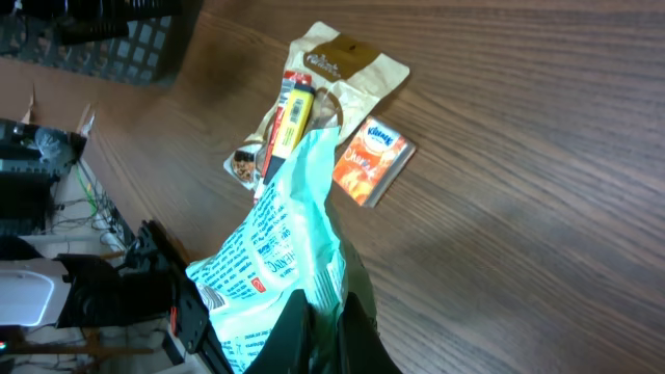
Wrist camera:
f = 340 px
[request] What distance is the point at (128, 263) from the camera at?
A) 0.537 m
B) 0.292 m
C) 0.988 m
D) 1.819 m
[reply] A) 0.537 m
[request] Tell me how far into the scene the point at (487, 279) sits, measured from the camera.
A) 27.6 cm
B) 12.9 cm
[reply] A) 27.6 cm
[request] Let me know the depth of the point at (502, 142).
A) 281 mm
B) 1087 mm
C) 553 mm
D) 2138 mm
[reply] A) 281 mm
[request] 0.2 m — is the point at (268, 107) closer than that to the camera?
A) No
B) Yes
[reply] A) No
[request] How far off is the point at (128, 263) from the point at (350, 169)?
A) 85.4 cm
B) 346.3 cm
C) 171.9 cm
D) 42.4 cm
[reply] D) 42.4 cm
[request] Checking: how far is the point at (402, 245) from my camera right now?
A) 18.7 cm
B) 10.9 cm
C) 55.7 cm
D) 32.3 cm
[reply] D) 32.3 cm
